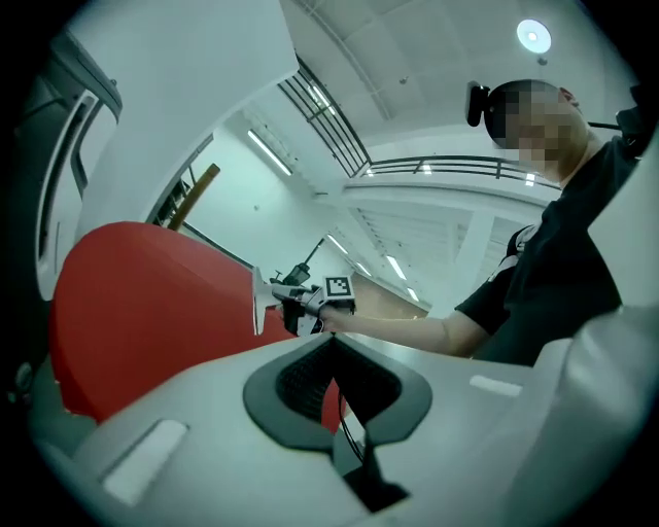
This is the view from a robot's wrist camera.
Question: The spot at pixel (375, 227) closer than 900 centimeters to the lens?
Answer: Yep.

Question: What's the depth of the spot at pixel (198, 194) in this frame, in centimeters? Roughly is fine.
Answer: Somewhere near 164 centimeters.

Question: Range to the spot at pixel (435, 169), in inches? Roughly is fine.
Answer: It's about 83 inches away.

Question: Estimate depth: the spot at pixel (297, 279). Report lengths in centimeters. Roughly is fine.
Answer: It's about 380 centimeters away.

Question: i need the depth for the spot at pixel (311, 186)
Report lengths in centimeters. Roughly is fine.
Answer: Somewhere near 391 centimeters.

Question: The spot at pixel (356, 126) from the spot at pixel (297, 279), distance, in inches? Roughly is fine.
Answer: It's about 205 inches.

